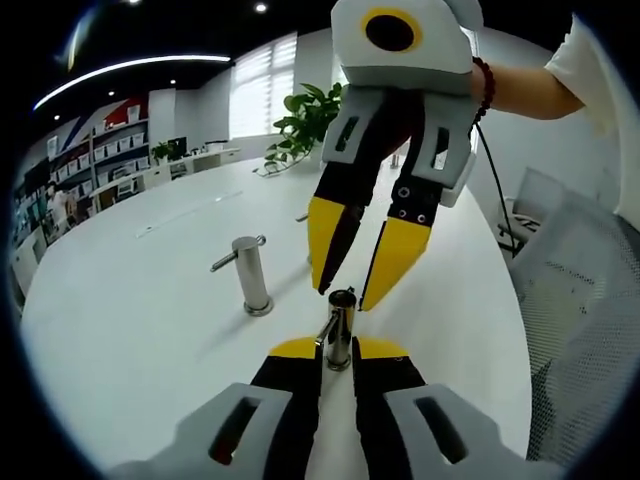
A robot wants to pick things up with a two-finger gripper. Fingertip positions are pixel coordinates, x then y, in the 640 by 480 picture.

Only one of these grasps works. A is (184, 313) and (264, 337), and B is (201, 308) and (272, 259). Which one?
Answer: B

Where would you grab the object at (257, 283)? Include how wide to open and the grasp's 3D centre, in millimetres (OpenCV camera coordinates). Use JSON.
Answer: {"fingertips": [[227, 278], [274, 277]], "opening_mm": 39, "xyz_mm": [-65, 26, 152]}

